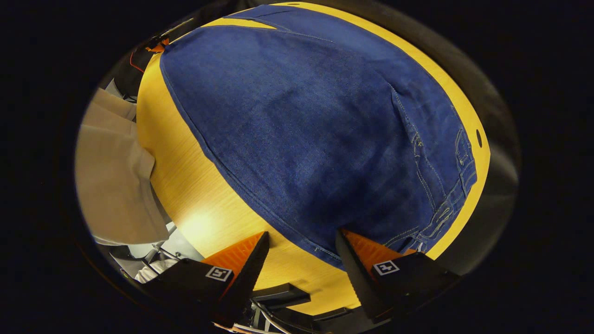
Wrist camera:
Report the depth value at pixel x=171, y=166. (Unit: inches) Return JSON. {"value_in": 4.7}
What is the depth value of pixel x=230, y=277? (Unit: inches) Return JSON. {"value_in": 2.2}
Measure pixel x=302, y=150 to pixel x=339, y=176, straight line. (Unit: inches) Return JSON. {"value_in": 1.5}
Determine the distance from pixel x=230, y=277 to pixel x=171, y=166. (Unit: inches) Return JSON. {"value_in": 5.4}
